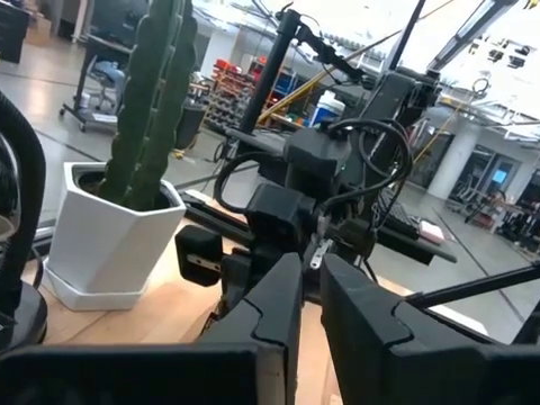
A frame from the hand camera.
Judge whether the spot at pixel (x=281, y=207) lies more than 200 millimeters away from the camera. yes
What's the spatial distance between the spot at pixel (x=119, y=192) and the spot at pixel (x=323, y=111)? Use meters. Close to 1.389 meters.
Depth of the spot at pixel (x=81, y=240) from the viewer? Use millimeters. Estimated at 390 millimeters.
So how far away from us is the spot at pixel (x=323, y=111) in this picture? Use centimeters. 166.2 centimeters, roughly.
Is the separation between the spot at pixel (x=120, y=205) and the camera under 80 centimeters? yes
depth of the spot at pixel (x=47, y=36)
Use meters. Estimated at 4.284 meters.
